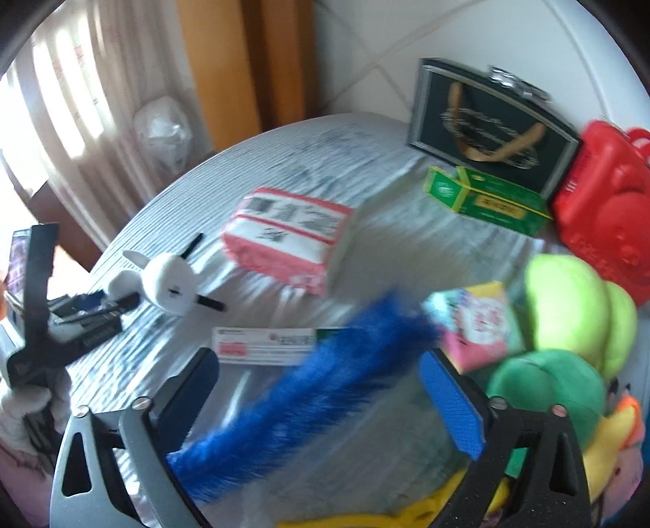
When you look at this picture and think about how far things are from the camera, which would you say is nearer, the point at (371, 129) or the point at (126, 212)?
The point at (371, 129).
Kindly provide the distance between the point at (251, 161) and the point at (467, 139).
Around 371mm.
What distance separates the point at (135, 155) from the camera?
Around 782mm.
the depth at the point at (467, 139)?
Around 325mm.
